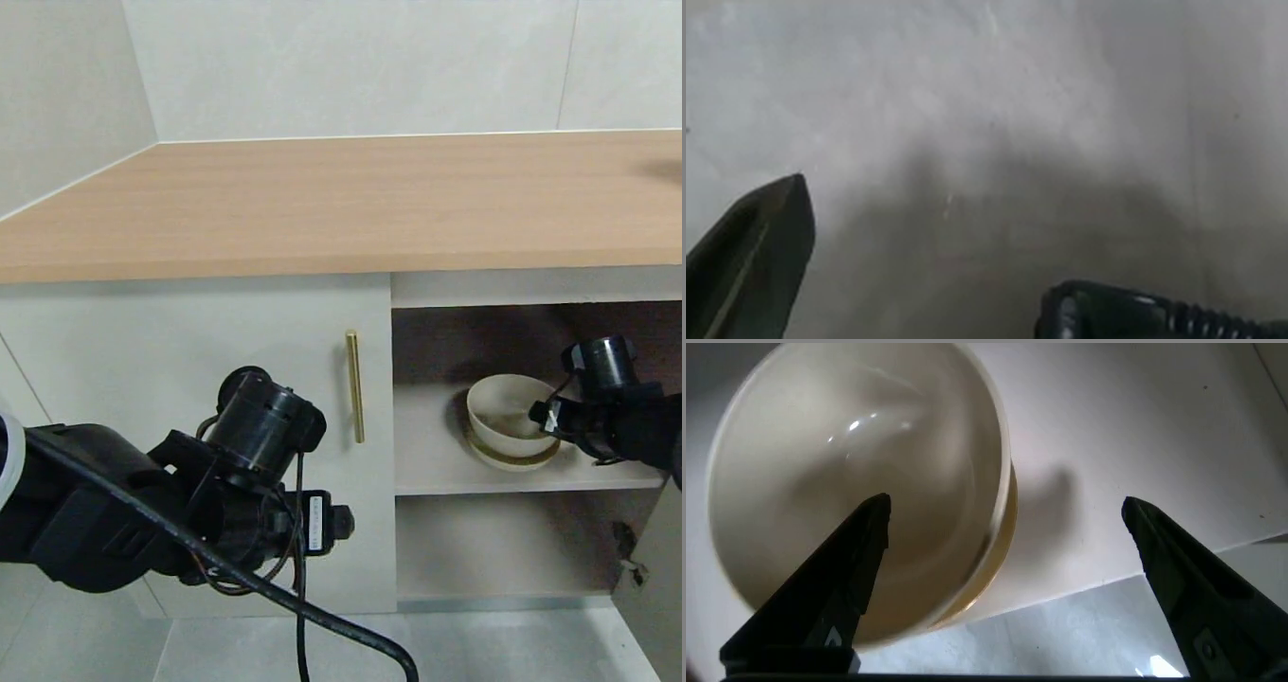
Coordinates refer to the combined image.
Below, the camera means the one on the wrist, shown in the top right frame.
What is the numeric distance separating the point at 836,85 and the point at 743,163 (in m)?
0.097

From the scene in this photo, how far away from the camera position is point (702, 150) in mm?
599

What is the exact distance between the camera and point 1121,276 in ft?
2.119

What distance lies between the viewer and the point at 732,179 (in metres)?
0.606

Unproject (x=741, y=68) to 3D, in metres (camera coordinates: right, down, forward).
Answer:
(-0.189, -0.076, 0.593)

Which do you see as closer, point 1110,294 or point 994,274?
point 1110,294

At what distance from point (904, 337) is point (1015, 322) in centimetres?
9.7

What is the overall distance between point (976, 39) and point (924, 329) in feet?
0.816

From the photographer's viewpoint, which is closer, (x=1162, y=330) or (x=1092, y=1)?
(x=1162, y=330)

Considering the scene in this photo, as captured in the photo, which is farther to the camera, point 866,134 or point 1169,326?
point 866,134

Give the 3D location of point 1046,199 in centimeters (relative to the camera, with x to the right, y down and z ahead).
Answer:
(5.3, 2.7, 63.3)

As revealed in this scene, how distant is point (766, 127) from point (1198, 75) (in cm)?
36.0

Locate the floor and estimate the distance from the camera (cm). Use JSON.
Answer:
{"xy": [992, 114], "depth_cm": 61.9}

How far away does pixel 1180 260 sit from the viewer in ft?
2.132

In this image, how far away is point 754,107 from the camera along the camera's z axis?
598 mm

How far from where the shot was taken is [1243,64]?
0.631 metres

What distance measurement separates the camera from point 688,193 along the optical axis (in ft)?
1.979

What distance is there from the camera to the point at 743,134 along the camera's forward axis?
0.601m
